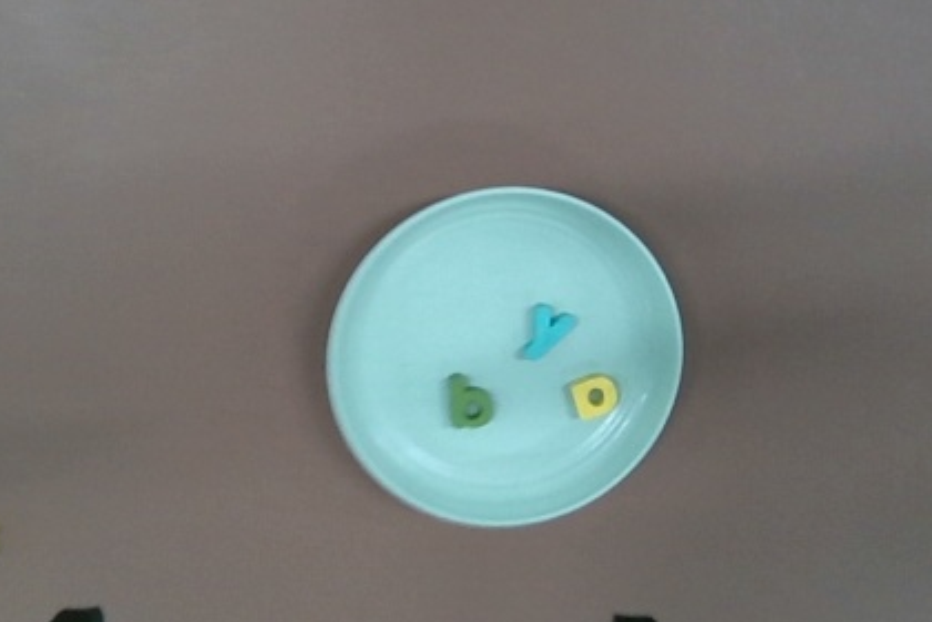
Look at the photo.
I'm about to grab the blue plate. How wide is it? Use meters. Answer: 0.199 meters.
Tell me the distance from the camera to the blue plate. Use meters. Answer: 0.490 meters.
